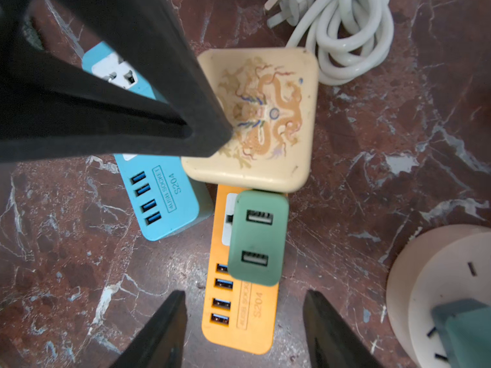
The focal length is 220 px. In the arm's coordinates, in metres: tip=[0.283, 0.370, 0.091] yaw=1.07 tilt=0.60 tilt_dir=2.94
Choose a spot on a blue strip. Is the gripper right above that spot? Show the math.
Blue strip: pixel (159, 198)
Spot straight below the gripper: (265, 254)
Error right in the picture ≈ -0.076 m
Error up in the picture ≈ 0.041 m
Picture right, in the arm's axes = (cos(yaw), sin(yaw)) = (cos(1.07), sin(1.07)) = (0.480, 0.877)
Picture up, in the arm's axes = (-sin(yaw), cos(yaw)) = (-0.877, 0.480)
Move = error right × picture right + error up × picture up = -0.076 × (0.480, 0.877) + 0.041 × (-0.877, 0.480) = (-0.072, -0.047) m
Goal = tip + move = (0.283, 0.370) + (-0.072, -0.047) = (0.211, 0.323) m
Length of the move = √((-0.072)² + (-0.047)²) = 0.086 m
Lined up (within 0.02 m)? 0.086 ≥ 0.02, so no
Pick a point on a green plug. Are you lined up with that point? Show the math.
Green plug: pixel (259, 237)
Spot straight below the gripper: (265, 254)
Error right in the picture ≈ 0.005 m (measured parallel to the ground, though from here the point appears left of the landing spot)
Error up in the picture ≈ 0.024 m
Picture right, in the arm's axes = (cos(yaw), sin(yaw)) = (cos(1.07), sin(1.07)) = (0.480, 0.877)
Picture up, in the arm's axes = (-sin(yaw), cos(yaw)) = (-0.877, 0.480)
Move = error right × picture right + error up × picture up = 0.005 × (0.480, 0.877) + 0.024 × (-0.877, 0.480) = (-0.019, 0.016) m
Goal = tip + move = (0.283, 0.370) + (-0.019, 0.016) = (0.264, 0.386) m
Length of the move = √((-0.019)² + 0.016²) = 0.025 m
Lined up (within 0.02 m)? 0.025 ≥ 0.02, so no
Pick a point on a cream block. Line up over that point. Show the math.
Cream block: pixel (264, 113)
Spot straight below the gripper: (265, 254)
Error right in the picture ≈ 0.009 m
Error up in the picture ≈ 0.073 m
Picture right, in the arm's axes = (cos(yaw), sin(yaw)) = (cos(1.07), sin(1.07)) = (0.480, 0.877)
Picture up, in the arm's axes = (-sin(yaw), cos(yaw)) = (-0.877, 0.480)
Move = error right × picture right + error up × picture up = 0.009 × (0.480, 0.877) + 0.073 × (-0.877, 0.480) = (-0.060, 0.043) m
Goal = tip + move = (0.283, 0.370) + (-0.060, 0.043) = (0.223, 0.413) m
Length of the move = √((-0.060)² + 0.043²) = 0.074 m
Lined up before moving (within 0.02 m)? 0.074 ≥ 0.02, so no
